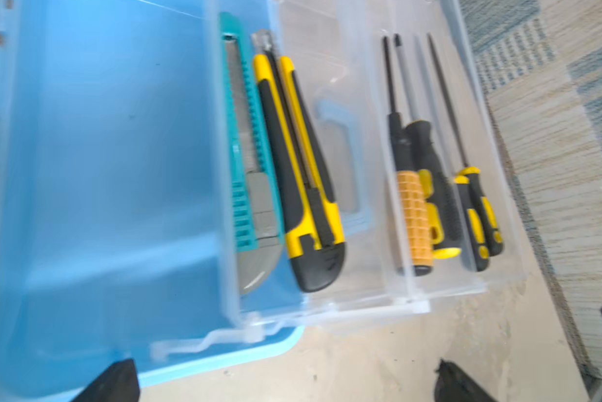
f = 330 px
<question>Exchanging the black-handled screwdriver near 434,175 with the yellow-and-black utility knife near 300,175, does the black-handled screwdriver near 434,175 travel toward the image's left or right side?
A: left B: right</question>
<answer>A</answer>
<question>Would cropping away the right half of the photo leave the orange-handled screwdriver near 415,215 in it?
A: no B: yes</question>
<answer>A</answer>
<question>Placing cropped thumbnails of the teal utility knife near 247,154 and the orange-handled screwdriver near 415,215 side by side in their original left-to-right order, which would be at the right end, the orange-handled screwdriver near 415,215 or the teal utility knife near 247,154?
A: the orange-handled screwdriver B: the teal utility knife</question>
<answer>A</answer>
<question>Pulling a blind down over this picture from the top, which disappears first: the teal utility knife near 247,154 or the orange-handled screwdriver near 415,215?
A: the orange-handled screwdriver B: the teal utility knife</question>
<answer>B</answer>
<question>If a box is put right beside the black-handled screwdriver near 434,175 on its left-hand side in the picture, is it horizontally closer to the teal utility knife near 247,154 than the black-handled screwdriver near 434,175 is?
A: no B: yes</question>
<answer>B</answer>
